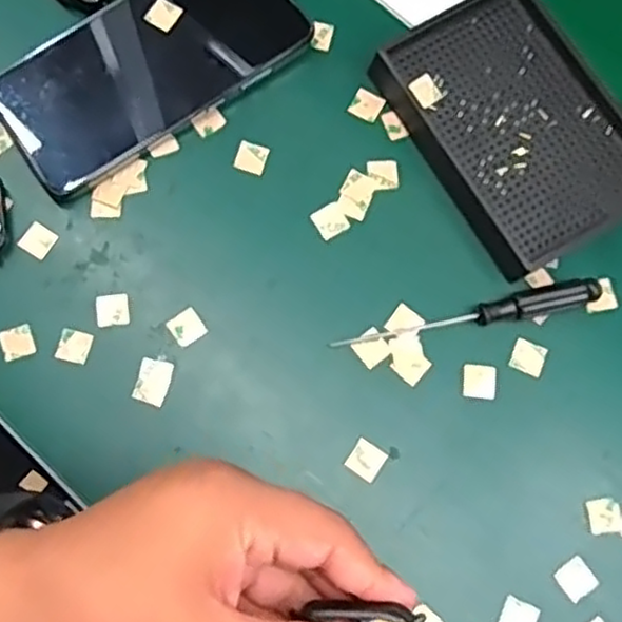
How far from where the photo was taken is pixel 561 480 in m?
0.38

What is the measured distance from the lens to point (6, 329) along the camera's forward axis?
362 millimetres

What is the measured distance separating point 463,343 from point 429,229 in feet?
0.20

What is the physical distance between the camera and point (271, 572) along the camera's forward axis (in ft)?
0.99

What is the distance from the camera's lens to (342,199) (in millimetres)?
397

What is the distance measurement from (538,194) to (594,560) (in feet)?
0.58

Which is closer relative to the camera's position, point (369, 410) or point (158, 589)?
point (158, 589)

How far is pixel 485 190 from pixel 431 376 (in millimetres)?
97

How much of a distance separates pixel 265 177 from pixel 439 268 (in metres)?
0.10

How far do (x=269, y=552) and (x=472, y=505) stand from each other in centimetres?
14.6

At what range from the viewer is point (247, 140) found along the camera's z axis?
0.40 m

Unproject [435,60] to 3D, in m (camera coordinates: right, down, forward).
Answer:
(0.063, -0.130, 0.402)

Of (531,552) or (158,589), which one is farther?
(531,552)

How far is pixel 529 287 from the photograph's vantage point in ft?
1.30

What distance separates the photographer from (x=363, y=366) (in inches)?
15.02

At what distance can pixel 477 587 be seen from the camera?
1.200ft

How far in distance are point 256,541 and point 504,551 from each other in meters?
0.16

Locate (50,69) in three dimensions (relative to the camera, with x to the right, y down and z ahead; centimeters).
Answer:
(-13.8, -12.7, 38.3)

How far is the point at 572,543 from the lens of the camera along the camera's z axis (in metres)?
0.38

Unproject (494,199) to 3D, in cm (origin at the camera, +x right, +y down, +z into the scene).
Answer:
(8.9, -5.6, 39.2)
